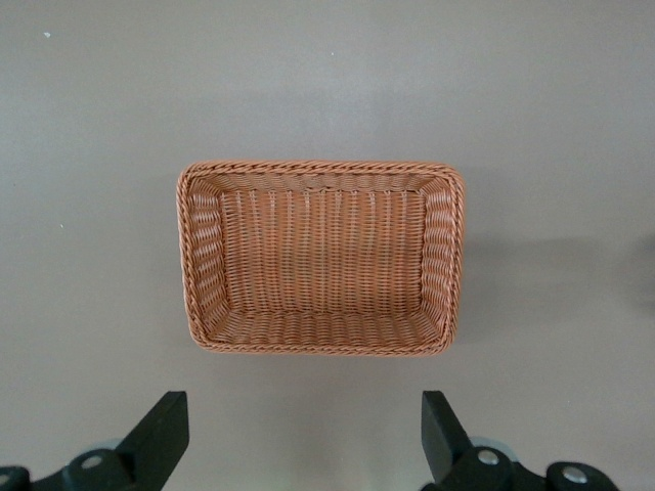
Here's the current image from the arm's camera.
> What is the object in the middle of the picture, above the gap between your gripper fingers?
An empty wicker basket
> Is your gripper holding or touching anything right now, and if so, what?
The gripper isn't holding or touching anything.
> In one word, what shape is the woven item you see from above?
Rectangular
> the 3d offset from hand to the brown wicker basket at 450,257 in hand frame
Measure in centimeters.
Right: 15.6 cm, up: 2.5 cm and forward: 32.4 cm
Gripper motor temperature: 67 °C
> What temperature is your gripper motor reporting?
67 °C
